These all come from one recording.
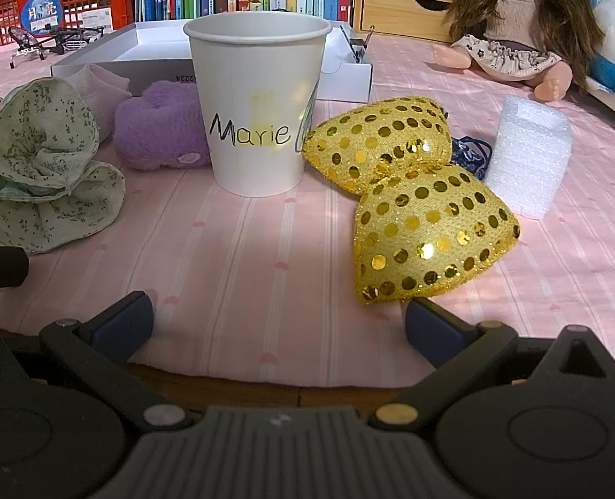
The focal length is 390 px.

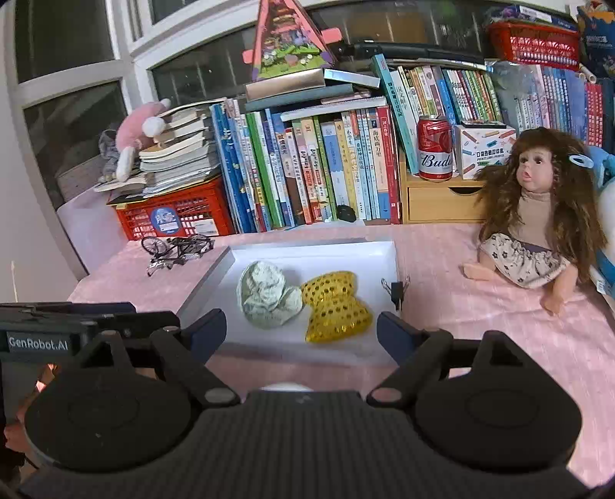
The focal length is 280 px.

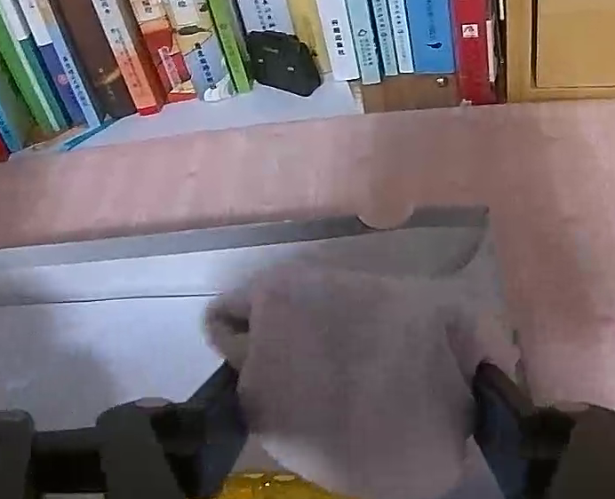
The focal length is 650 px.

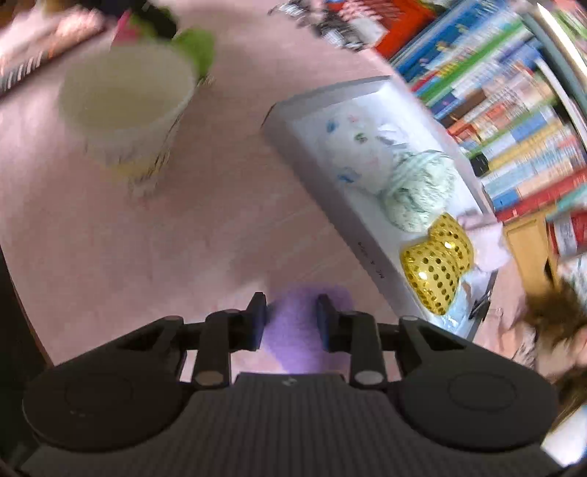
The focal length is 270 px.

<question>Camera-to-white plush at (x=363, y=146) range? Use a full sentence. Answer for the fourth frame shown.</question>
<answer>The distance from the camera to the white plush at (x=363, y=146) is 0.225m.</answer>
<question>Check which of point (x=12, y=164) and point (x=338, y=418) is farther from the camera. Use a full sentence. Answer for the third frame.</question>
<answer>Seen from the camera, of point (x=12, y=164) and point (x=338, y=418) the further one is point (x=12, y=164).</answer>
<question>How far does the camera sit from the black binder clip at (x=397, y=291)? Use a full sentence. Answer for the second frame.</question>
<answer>Seen from the camera, the black binder clip at (x=397, y=291) lies at a depth of 0.337m.</answer>
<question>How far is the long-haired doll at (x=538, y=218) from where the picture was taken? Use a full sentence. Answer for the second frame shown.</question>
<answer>Looking through the camera, the long-haired doll at (x=538, y=218) is about 0.306m away.</answer>
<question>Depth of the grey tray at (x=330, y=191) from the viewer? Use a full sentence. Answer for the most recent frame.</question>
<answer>Looking through the camera, the grey tray at (x=330, y=191) is about 0.215m away.</answer>
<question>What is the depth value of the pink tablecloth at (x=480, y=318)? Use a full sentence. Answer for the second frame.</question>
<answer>The pink tablecloth at (x=480, y=318) lies at roughly 0.303m from the camera.</answer>
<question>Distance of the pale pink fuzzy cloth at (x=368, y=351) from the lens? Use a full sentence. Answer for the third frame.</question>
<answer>The z-distance from the camera to the pale pink fuzzy cloth at (x=368, y=351) is 0.123m.</answer>
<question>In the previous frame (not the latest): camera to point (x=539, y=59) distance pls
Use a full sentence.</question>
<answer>From the lens, point (x=539, y=59) is about 0.294m away.</answer>
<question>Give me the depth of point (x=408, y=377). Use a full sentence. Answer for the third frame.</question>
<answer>From where the picture was taken, point (x=408, y=377) is about 0.120m away.</answer>
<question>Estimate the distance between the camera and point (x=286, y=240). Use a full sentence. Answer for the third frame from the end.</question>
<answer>The distance from the camera to point (x=286, y=240) is 0.586m.</answer>
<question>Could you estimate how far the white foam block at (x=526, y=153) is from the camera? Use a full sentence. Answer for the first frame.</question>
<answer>Measured from the camera, the white foam block at (x=526, y=153) is 0.194m away.</answer>
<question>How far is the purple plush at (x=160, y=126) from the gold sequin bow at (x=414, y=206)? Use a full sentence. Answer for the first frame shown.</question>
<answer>The purple plush at (x=160, y=126) and the gold sequin bow at (x=414, y=206) sit about 0.151m from each other.</answer>
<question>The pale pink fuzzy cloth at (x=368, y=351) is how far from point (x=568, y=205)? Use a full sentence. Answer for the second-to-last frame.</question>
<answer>The distance of point (x=568, y=205) from the pale pink fuzzy cloth at (x=368, y=351) is about 0.171m.</answer>
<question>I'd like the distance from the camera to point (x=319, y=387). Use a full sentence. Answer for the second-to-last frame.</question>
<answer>Measured from the camera, point (x=319, y=387) is 0.122m away.</answer>
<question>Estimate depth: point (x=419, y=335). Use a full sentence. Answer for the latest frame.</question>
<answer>The camera sees point (x=419, y=335) at a depth of 0.074m.</answer>
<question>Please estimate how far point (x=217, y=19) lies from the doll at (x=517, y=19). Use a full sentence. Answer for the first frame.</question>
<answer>Point (x=217, y=19) and the doll at (x=517, y=19) sit about 0.414m from each other.</answer>
